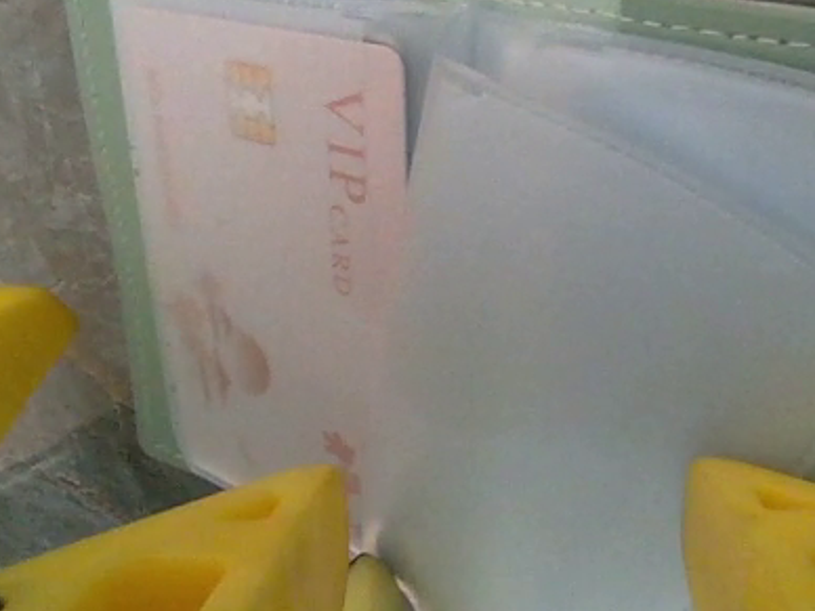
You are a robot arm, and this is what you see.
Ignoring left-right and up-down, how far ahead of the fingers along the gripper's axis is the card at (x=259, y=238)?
Looks like 0.039 m.

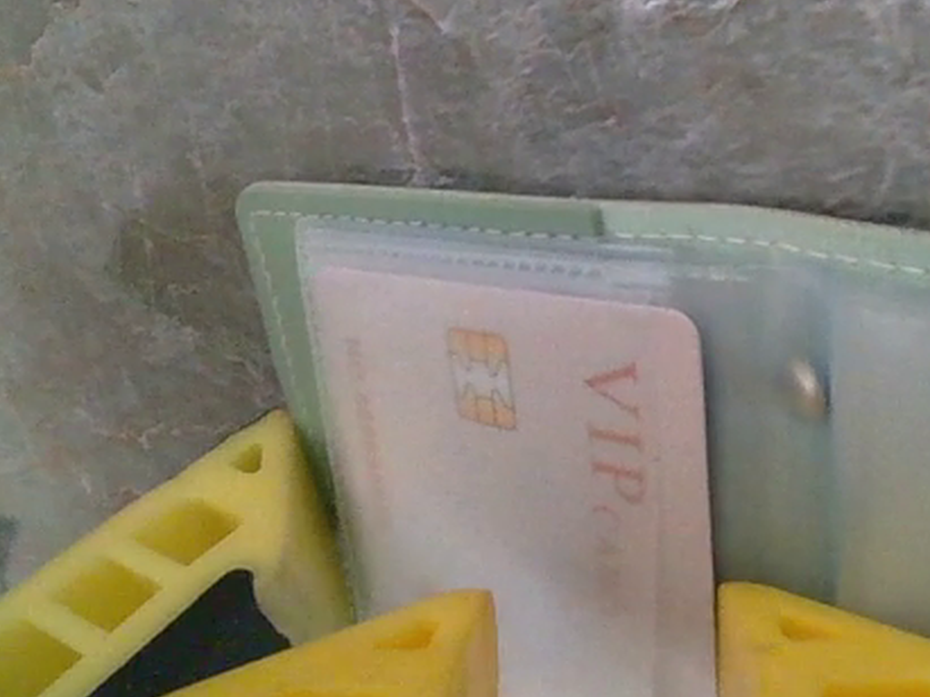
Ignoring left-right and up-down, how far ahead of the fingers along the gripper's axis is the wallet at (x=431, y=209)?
Looks like 0.033 m.

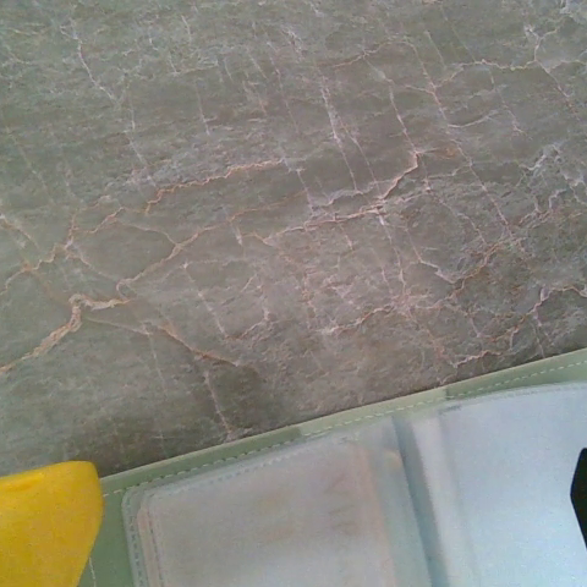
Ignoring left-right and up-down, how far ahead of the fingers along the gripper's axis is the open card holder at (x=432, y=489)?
Looks like 0.026 m.

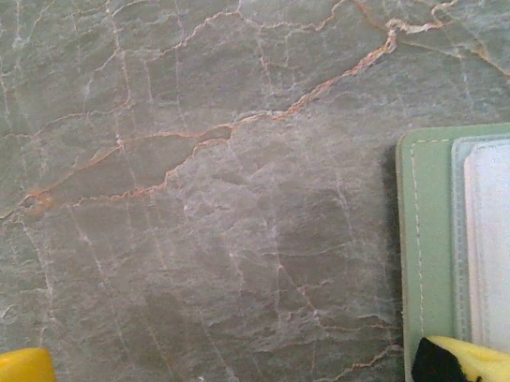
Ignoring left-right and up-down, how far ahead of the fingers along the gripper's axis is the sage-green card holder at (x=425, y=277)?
Looks like 0.016 m.

